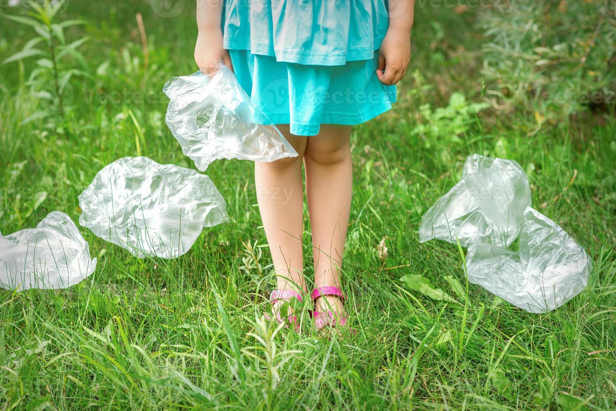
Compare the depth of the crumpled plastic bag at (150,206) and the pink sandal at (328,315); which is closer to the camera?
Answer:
The pink sandal, I think.
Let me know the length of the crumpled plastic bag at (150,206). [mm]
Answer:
Roughly 273 mm at its longest.
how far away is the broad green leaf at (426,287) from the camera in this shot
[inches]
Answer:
Looks like 53.1 in.
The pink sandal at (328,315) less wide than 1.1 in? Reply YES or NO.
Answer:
NO.
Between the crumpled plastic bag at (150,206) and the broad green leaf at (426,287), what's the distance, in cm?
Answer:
About 52.9 cm.
